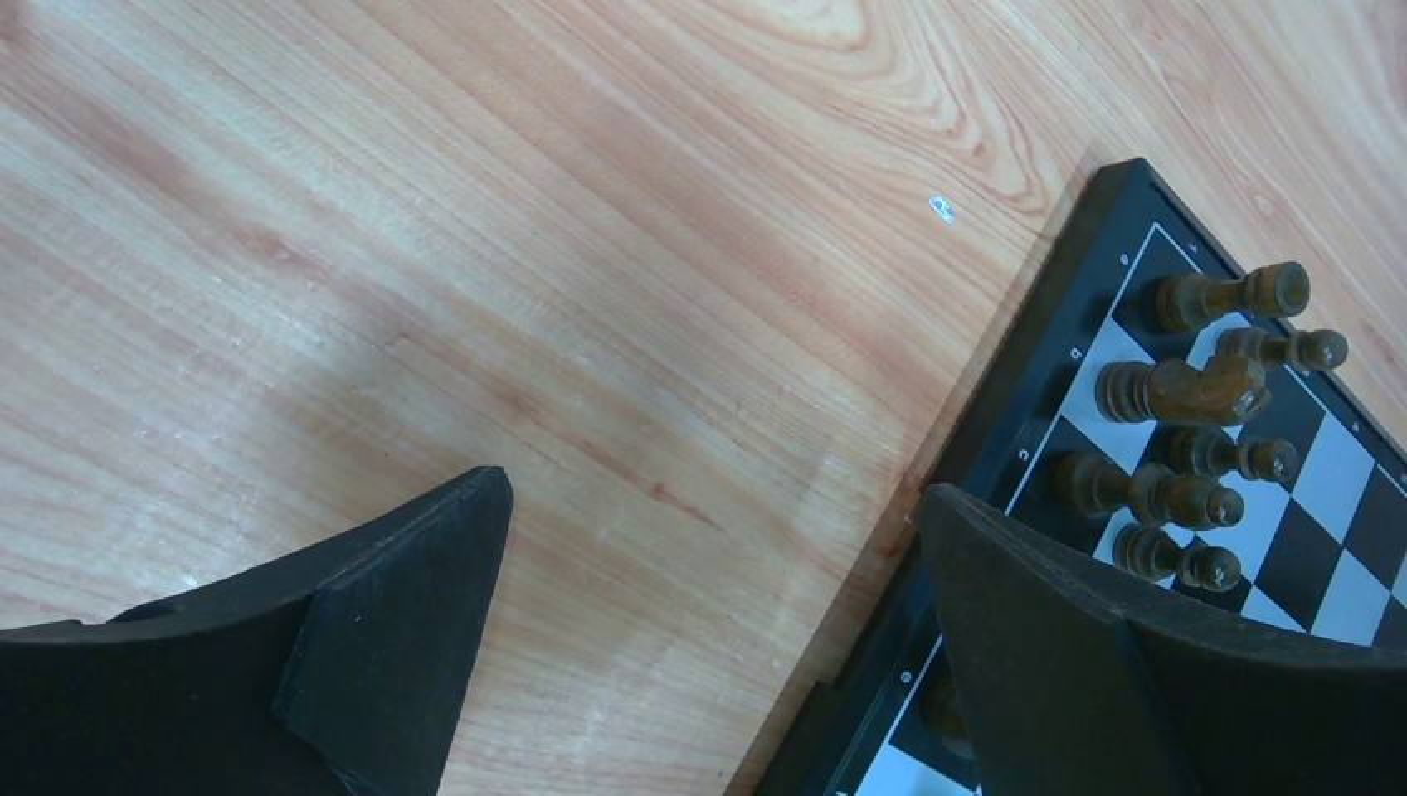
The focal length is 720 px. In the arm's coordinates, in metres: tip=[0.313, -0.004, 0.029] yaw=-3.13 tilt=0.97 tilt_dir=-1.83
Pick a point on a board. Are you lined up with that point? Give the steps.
Board: pixel (1316, 539)
Spot straight below the gripper: (682, 487)
Offset right in the picture: about 0.210 m
Offset up in the picture: about -0.017 m
Picture right, in the arm's axes = (cos(yaw), sin(yaw)) = (cos(-3.13), sin(-3.13)) = (-1.000, -0.012)
Picture up, in the arm's axes = (-sin(yaw), cos(yaw)) = (0.012, -1.000)
Move = offset right * picture right + offset up * picture up = 0.210 * (-1.000, -0.012) + (-0.017) * (0.012, -1.000) = (-0.210, 0.014) m
Goal = tip + move = (0.313, -0.004) + (-0.210, 0.014) = (0.103, 0.010) m
Length of the move = sqrt((-0.210)^2 + 0.014^2) = 0.210 m
Lined up (within 0.02 m)? 0.210 >= 0.02, so no
